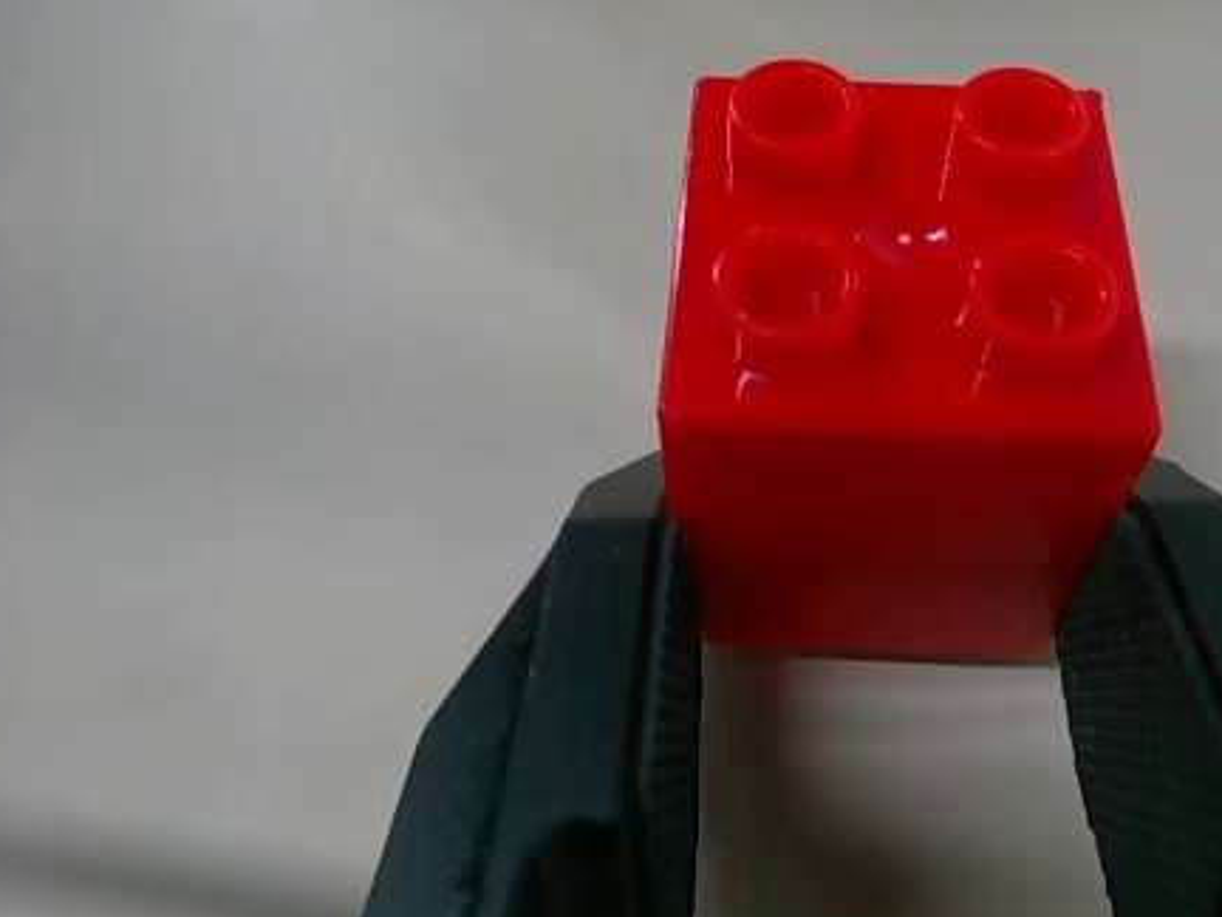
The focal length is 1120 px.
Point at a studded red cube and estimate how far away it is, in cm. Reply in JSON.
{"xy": [912, 423], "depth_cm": 7.0}
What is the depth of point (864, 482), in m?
0.074
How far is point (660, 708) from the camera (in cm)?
6.5
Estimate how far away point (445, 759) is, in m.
0.063
